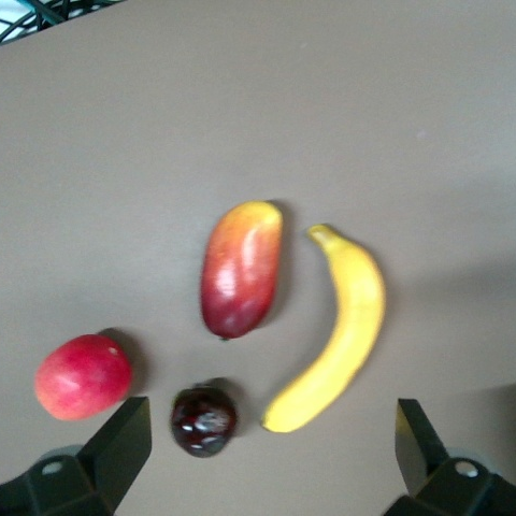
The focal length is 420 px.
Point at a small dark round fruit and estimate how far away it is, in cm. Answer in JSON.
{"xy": [205, 421], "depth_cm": 36.2}
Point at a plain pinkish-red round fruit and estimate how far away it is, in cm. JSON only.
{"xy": [83, 376], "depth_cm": 36.5}
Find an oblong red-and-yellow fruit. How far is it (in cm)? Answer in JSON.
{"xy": [241, 270], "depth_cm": 33.6}
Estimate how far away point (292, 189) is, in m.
0.377
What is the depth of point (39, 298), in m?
0.433
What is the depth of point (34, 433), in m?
0.451
